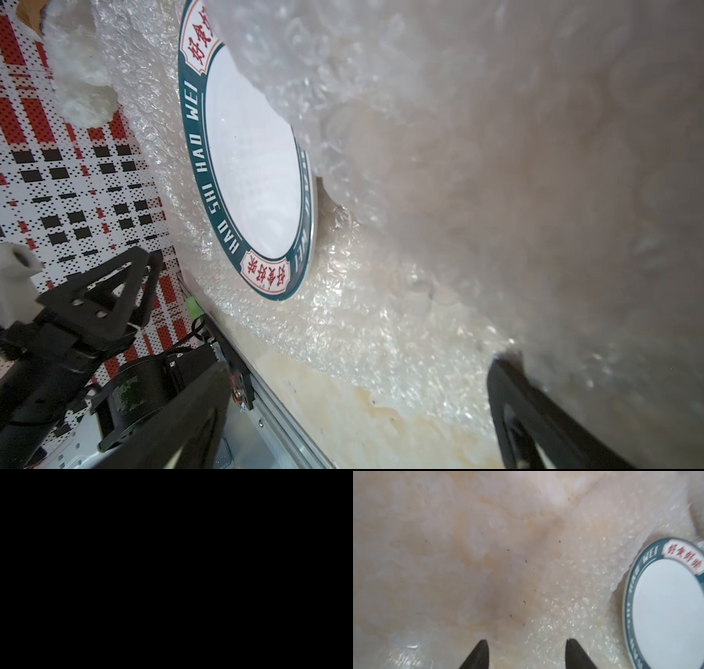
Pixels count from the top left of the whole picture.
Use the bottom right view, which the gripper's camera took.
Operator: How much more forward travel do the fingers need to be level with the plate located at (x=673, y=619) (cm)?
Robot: Something like 8.4 cm.
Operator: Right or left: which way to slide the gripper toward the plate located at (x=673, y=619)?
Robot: Right.
